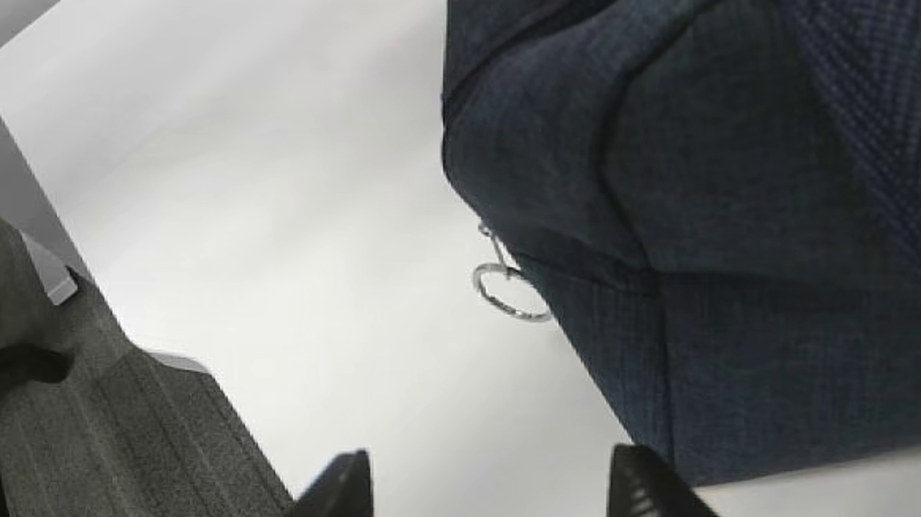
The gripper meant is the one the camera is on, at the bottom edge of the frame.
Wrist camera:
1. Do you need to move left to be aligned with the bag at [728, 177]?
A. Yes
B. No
B.
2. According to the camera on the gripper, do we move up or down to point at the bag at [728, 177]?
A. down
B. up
B.
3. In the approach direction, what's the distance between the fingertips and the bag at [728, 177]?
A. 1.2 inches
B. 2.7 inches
A.
